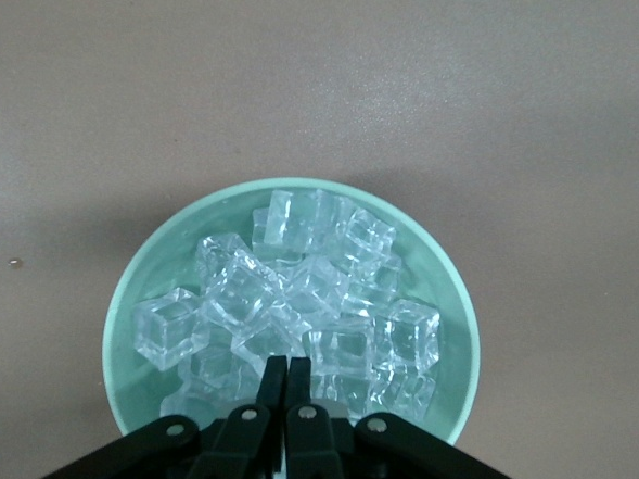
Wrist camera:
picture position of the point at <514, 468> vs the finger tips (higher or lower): lower
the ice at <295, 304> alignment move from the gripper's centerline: right: 0.1 inches, then up: 1.2 inches
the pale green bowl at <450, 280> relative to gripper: right: 2.4 inches, then up: 1.6 inches, then back: 0.2 inches
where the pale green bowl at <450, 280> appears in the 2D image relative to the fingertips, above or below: above
